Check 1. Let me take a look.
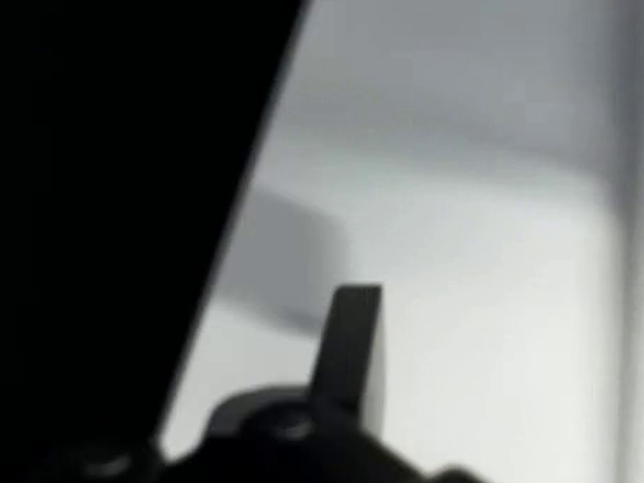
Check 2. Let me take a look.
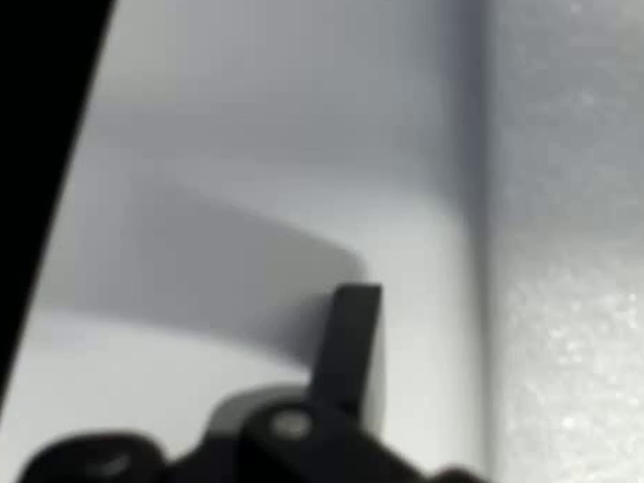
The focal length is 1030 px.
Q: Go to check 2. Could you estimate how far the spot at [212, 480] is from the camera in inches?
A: 4.6
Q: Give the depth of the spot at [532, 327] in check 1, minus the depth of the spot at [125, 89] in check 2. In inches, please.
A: 1.2
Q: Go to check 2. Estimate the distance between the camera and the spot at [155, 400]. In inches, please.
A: 6.6
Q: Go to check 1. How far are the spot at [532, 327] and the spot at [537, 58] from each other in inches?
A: 1.9
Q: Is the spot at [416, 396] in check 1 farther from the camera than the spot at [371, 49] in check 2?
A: yes
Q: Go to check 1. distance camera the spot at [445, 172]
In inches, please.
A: 6.5
